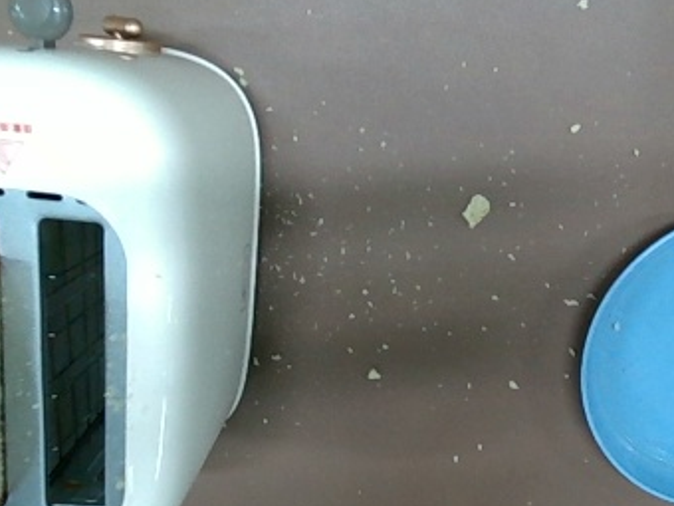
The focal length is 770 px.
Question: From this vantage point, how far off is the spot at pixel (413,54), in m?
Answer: Approx. 0.437 meters

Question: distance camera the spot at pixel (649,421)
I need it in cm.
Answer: Approx. 47.3 centimeters

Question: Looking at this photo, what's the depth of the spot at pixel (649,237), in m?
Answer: Approx. 0.452 meters

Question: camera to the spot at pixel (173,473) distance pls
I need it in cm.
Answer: Approx. 34.1 centimeters

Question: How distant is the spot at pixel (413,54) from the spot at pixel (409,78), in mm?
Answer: Approx. 13 millimeters

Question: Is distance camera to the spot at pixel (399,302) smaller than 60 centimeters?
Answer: Yes

